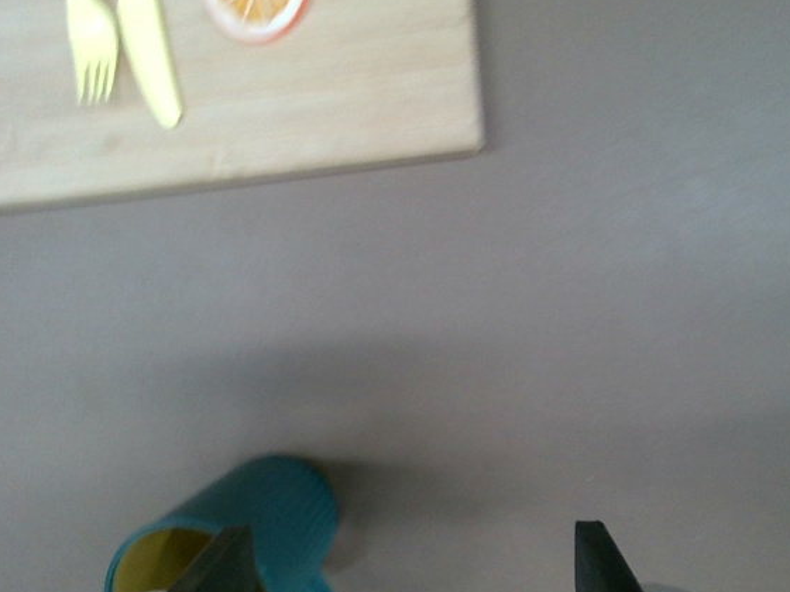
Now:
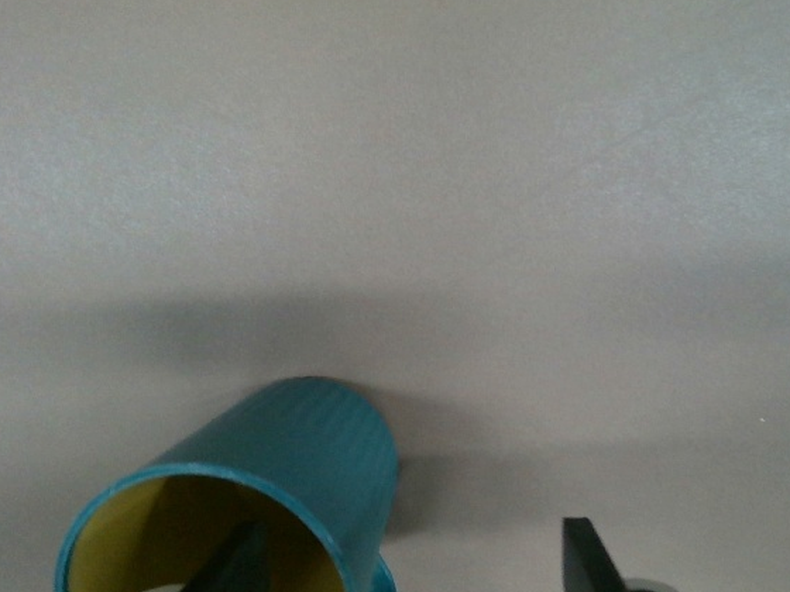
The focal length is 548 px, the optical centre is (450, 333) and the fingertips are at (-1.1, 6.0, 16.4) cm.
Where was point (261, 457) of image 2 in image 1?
[233, 514]
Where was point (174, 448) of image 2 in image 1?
[178, 507]
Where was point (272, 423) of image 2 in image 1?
[247, 490]
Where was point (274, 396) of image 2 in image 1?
[256, 469]
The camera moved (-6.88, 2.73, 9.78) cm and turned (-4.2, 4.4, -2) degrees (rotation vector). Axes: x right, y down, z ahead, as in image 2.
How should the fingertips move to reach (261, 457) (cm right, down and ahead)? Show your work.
In image 1: (233, 514)
Lens distortion: small
Corrected for the turn = (233, 514) rotated by (4.2, -4.4, 2) degrees = (182, 467)
Shift in x = 182 - 261 = -79 px
Pixels from centre = 182 - 450 = -268 px
Depth = (focal length × move right - pixels from centre × move ahead) / shift = (548 × (-6.88) - (-268) × 9.78) / (-79) = (-3770.24 - (-2621.04)) / (-79) = -1149.2 / (-79) = 14.5 cm
Right of the camera = (x - centre x) × depth / focal length = (261 - 450) × 14.5 / 548 = -5.0 cm
Down from the camera = (y - centre y) × depth / focal length = (457 - 333) × 14.5 / 548 = 3.3 cm
From the fingertips = (right, down, depth) - fingertips = (-5.0, 3.3, 14.5) - (-1.1, 6.0, 16.4) = (-3.9, -2.7, -1.9) cm
If I closed now, would that point be between the fingertips? no
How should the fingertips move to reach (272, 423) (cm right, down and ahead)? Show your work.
In image 1: (247, 490)
Lens distortion: small
Corrected for the turn = (247, 490) rotated by (4.2, -4.4, 2) degrees = (197, 444)
Shift in x = 197 - 272 = -75 px
Pixels from centre = 197 - 450 = -253 px
Depth = (focal length × move right - pixels from centre × move ahead) / shift = (548 × (-6.88) - (-253) × 9.78) / (-75) = (-3770.24 - (-2474.34)) / (-75) = -1295.9 / (-75) = 17.3 cm
Right of the camera = (x - centre x) × depth / focal length = (272 - 450) × 17.3 / 548 = -5.6 cm
Down from the camera = (y - centre y) × depth / focal length = (423 - 333) × 17.3 / 548 = 2.8 cm
From the fingertips = (right, down, depth) - fingertips = (-5.6, 2.8, 17.3) - (-1.1, 6.0, 16.4) = (-4.5, -3.2, 0.9) cm
If I closed now, would that point be between the fingertips? no
